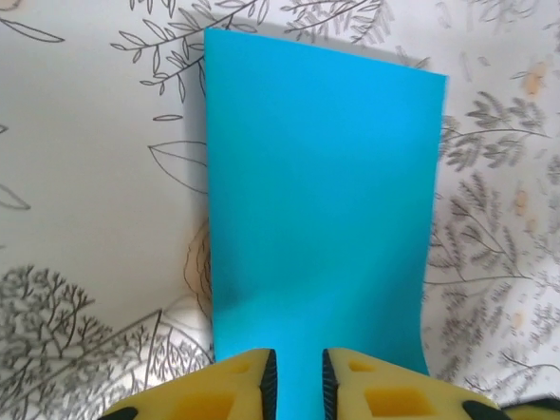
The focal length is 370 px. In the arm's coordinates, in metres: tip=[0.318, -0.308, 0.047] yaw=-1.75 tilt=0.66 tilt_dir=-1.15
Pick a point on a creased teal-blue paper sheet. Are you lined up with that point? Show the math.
Creased teal-blue paper sheet: at (324, 137)
Where the gripper would land if lowered vertically: (249, 329)
Error right in the image ≈ 0.028 m
Error up in the image ≈ 0.062 m
Image right, in the arm's axes = (cos(yaw), sin(yaw)) = (cos(-1.75), sin(-1.75)) = (-0.178, -0.984)
Image up, in the arm's axes = (-sin(yaw), cos(yaw)) = (0.984, -0.178)
Move = error right · image right + error up · image up = 0.028 · (-0.178, -0.984) + 0.062 · (0.984, -0.178) = (0.056, -0.039) m
Target = tip + move = (0.318, -0.308) + (0.056, -0.039) = (0.374, -0.347) m
Distance to move = √(0.056² + (-0.039)²) = 0.068 m
Lined up (within 0.02 m)? 0.068 ≥ 0.02, so no
